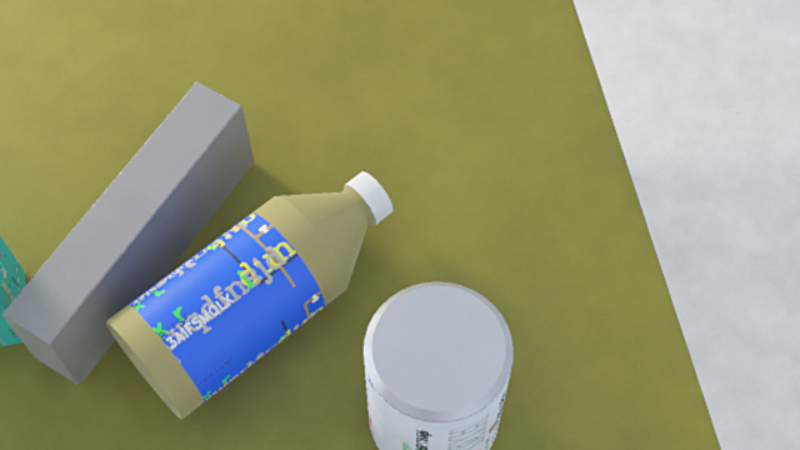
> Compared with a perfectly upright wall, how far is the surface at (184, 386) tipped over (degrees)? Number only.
30
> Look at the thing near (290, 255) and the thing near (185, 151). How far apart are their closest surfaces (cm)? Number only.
0.6
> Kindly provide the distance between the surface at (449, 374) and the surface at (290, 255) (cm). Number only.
12.8
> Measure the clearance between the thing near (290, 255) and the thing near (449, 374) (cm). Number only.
4.7
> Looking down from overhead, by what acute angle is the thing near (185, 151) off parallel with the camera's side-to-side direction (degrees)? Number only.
58
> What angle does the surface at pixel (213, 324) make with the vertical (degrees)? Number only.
62
